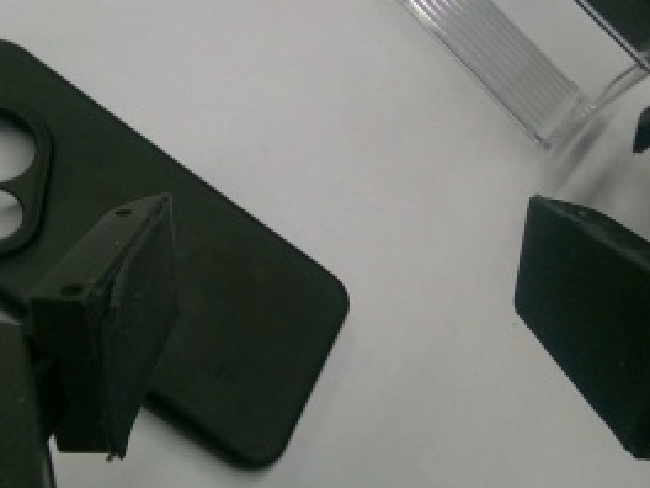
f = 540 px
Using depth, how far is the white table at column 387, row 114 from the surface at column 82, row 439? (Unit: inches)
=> As the crow flies, the white table at column 387, row 114 to the surface at column 82, row 439 is 9 in.
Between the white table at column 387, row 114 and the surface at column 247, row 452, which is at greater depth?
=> Of the white table at column 387, row 114 and the surface at column 247, row 452, the camera is farther from the white table at column 387, row 114.
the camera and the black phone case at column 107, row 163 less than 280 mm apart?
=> yes
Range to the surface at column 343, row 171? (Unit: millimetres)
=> The depth of the surface at column 343, row 171 is 246 mm.
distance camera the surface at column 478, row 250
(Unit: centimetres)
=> In this image, the depth of the surface at column 478, row 250 is roughly 27 cm.
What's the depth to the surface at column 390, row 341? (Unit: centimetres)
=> The surface at column 390, row 341 lies at roughly 22 cm from the camera.
